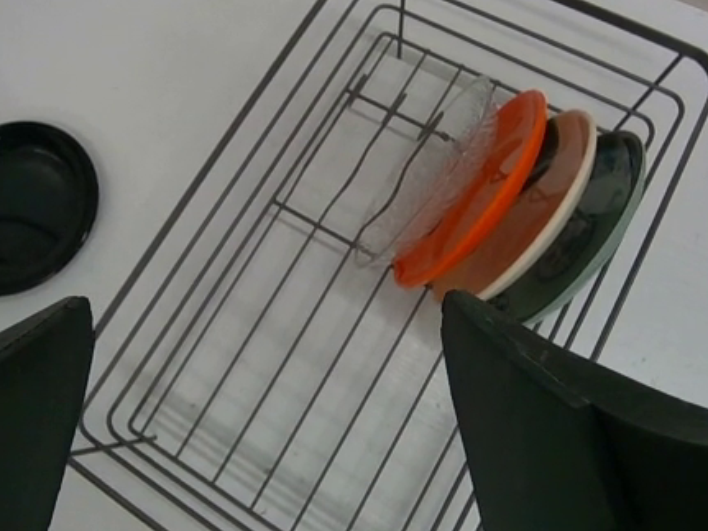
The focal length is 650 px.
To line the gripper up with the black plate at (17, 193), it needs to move 216 mm left.
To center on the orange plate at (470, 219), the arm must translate right.
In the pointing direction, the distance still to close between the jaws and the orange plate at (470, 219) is 159 mm.
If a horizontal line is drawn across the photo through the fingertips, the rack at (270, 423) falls below it.
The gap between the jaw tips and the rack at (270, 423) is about 329 mm.
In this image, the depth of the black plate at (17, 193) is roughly 530 mm.
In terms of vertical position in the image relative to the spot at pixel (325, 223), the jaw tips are further down.
